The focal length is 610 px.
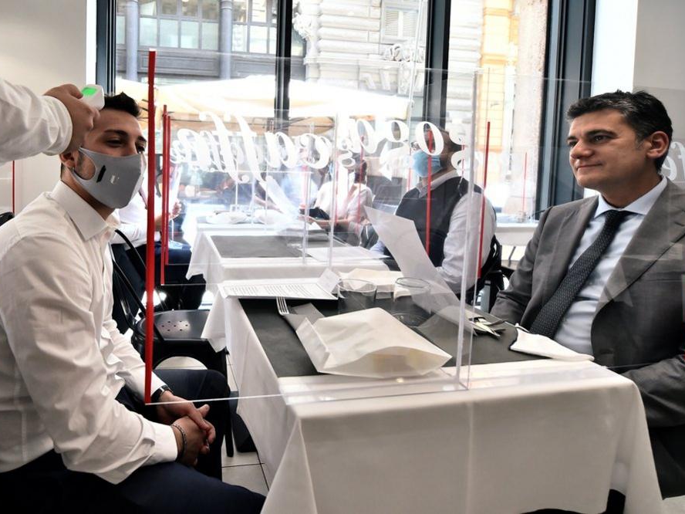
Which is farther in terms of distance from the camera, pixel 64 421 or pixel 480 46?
pixel 480 46

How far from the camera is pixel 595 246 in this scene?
1.63 metres

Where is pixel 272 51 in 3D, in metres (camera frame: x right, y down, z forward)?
(-0.55, -1.61, 4.81)

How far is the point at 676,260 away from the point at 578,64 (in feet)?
14.1

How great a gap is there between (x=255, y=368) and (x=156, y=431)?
23 centimetres

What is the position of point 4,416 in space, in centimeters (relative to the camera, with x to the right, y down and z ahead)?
(-61, 29, 109)

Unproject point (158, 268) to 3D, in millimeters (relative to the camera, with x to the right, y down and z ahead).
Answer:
(-610, 37, 2021)

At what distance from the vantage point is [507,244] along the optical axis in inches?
79.8

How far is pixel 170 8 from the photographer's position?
460 centimetres

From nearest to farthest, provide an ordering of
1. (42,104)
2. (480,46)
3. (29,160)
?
1. (42,104)
2. (29,160)
3. (480,46)

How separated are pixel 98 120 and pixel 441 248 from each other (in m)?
0.77

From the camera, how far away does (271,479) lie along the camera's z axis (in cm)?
109

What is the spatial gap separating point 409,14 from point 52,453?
183 inches

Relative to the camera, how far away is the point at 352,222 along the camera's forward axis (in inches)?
71.3

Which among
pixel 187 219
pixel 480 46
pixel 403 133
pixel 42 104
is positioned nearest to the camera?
pixel 42 104

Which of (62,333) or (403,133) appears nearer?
(62,333)

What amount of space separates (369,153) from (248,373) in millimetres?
653

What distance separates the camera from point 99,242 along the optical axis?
1287 mm

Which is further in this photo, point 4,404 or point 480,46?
point 480,46

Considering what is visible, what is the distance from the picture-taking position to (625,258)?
153 cm

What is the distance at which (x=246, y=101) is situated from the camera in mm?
1669

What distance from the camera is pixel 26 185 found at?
4.06 meters

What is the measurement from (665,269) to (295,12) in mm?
4006
